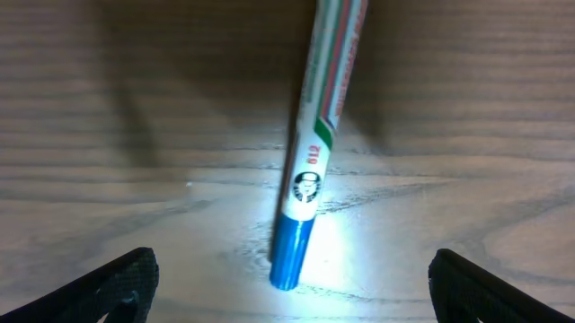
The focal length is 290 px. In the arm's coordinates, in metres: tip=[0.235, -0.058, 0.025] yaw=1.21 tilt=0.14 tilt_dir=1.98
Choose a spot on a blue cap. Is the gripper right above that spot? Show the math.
Blue cap: pixel (299, 235)
Going straight down, the gripper lands at: (281, 222)
Gap right in the picture ~ 0.008 m
Gap up in the picture ~ -0.006 m
Picture right, in the arm's axes = (cos(yaw), sin(yaw)) = (cos(1.21), sin(1.21)) = (0.353, 0.936)
Picture up, in the arm's axes = (-sin(yaw), cos(yaw)) = (-0.936, 0.353)
Move = gap right * picture right + gap up * picture up = 0.008 * (0.353, 0.936) + (-0.006) * (-0.936, 0.353) = (0.008, 0.005) m
New position = tip + move = (0.235, -0.058) + (0.008, 0.005) = (0.243, -0.053) m
Length of the move = sqrt(0.008**2 + 0.005**2) = 0.009 m
Lined up (within 0.02 m)? 0.009 < 0.02, so yes
